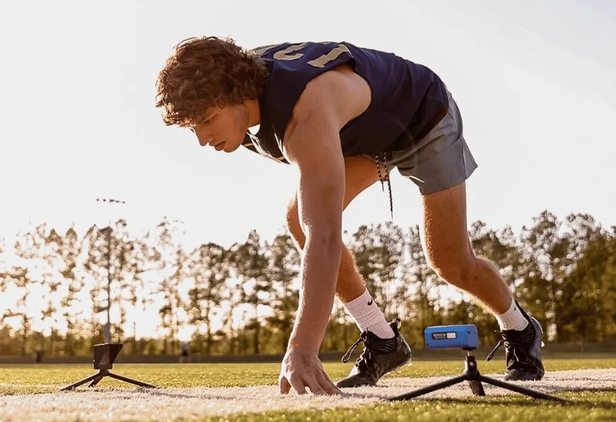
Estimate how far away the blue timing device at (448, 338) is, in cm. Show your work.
Endpoints: (424, 339), (478, 336)
Real span ≈ 20.4 cm
Span in pixels = sqrt((478 - 424)^2 + (339 - 336)^2) = 54 px
Focal length ≈ 690 px
Depth = focal length * real span / span in pixels = 690 * 20.4 / 54 = 260.7 cm
